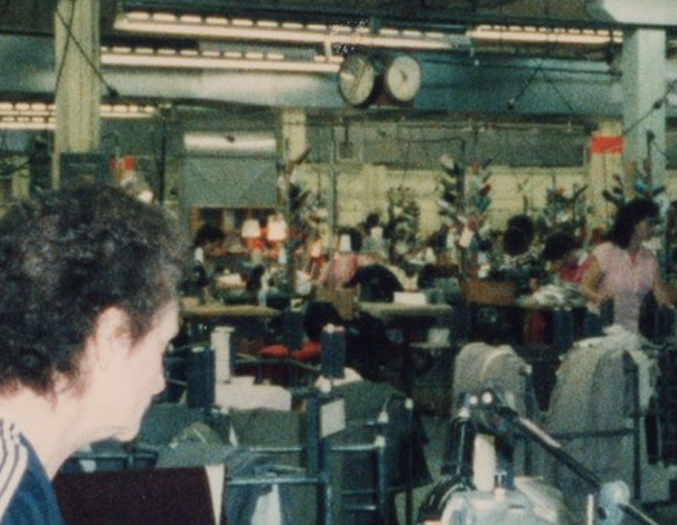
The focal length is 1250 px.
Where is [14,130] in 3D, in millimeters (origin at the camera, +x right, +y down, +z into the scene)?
(-4554, -1863, 17634)

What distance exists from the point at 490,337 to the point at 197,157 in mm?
7658

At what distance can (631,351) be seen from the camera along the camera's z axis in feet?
17.4

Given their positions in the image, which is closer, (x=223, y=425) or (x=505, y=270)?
(x=223, y=425)

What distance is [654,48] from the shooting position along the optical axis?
437 inches

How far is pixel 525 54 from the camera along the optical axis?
43.7 feet

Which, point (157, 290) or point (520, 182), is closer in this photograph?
point (157, 290)

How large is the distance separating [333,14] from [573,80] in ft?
16.1

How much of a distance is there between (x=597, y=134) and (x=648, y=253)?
39.3ft

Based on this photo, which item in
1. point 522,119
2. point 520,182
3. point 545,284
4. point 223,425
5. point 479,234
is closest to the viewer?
point 223,425

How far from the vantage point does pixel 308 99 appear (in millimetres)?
13057

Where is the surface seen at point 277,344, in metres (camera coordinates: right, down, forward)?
(-0.39, 0.52, 7.99)

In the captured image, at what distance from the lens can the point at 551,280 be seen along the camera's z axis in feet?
34.7

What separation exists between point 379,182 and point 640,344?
14.8 m

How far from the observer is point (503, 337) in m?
9.50

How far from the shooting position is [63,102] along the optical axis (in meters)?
9.97

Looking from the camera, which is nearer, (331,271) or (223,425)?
(223,425)

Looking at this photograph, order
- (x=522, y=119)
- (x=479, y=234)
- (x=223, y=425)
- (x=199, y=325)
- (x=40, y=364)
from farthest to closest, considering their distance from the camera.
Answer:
(x=522, y=119) > (x=479, y=234) > (x=199, y=325) > (x=223, y=425) > (x=40, y=364)

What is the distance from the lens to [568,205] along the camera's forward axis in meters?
17.5

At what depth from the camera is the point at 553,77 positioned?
13.3 m

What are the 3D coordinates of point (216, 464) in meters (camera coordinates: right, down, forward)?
(-0.28, 0.47, 2.93)

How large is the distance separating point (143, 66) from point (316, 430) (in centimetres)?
1050

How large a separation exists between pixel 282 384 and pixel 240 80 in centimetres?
695
